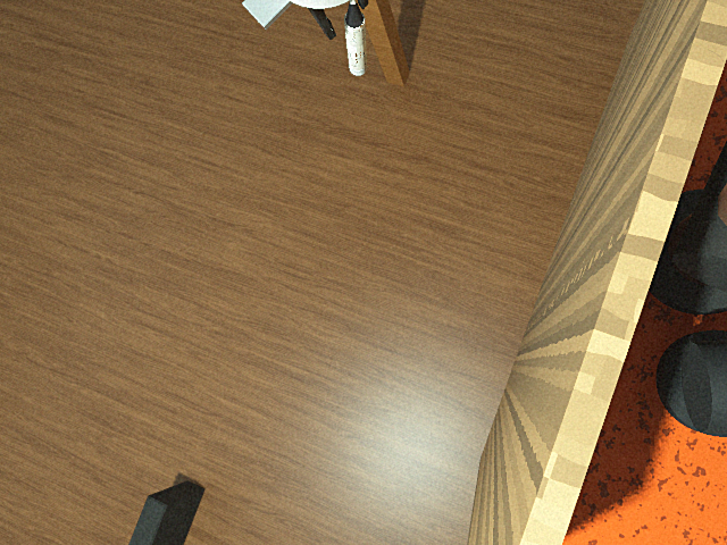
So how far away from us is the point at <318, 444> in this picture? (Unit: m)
1.61 meters
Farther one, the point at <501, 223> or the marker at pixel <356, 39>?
the point at <501, 223>
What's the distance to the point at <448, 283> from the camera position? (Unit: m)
1.60 meters
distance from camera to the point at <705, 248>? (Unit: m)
0.47 meters
